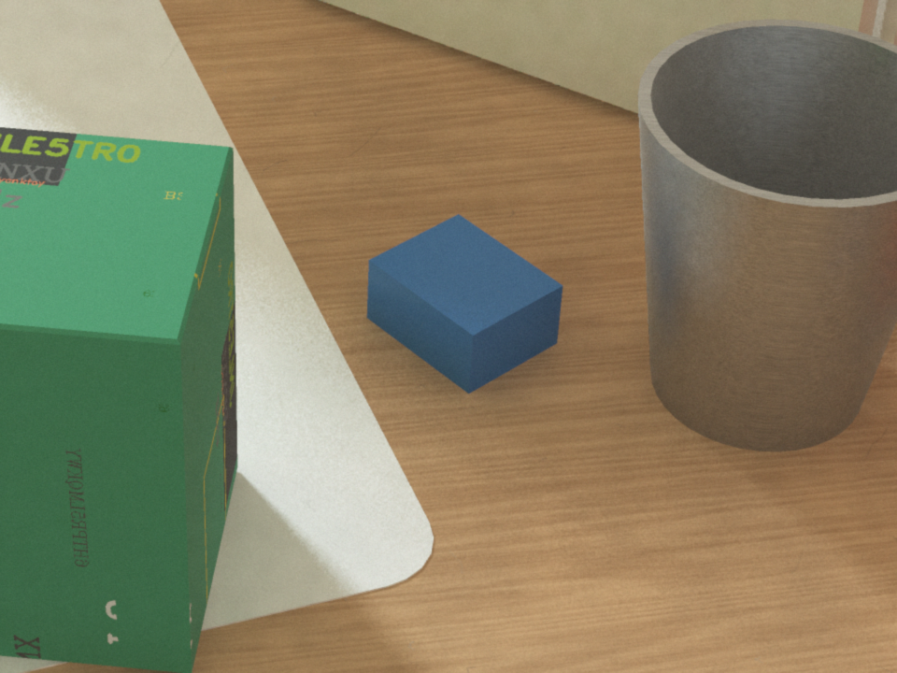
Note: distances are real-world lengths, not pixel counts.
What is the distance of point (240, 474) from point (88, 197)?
10.3cm

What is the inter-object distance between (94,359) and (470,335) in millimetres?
145

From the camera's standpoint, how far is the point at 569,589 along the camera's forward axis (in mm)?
535

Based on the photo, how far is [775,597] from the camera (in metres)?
0.536

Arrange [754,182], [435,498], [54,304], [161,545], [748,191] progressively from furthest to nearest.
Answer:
[754,182], [435,498], [748,191], [161,545], [54,304]

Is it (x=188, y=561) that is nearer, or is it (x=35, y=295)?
(x=35, y=295)

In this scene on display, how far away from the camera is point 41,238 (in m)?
0.470

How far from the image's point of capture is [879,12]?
64.1 centimetres

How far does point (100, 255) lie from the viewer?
46.7 centimetres

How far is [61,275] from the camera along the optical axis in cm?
46.1

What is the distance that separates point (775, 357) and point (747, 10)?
136mm

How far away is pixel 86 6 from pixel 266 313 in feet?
0.537

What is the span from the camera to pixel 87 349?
450 millimetres

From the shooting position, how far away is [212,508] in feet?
1.701

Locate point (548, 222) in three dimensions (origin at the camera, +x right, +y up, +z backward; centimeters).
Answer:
(2.8, 3.2, -64.5)

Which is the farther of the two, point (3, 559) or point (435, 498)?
point (435, 498)

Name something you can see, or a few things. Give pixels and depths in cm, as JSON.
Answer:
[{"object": "block", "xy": [463, 302], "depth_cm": 58.5}]

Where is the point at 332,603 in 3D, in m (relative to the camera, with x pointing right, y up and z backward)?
(-0.027, -0.062, -0.528)
